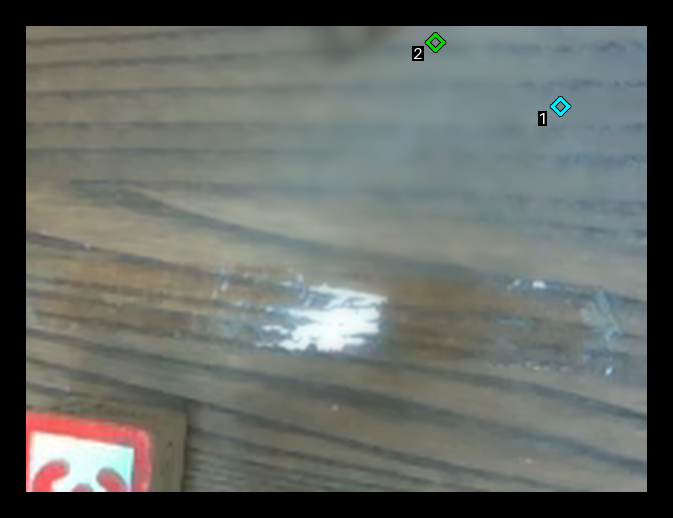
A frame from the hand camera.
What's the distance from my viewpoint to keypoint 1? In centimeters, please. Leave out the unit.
21.3
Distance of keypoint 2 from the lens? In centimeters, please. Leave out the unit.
21.5
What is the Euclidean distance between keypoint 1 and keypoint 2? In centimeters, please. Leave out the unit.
2.9
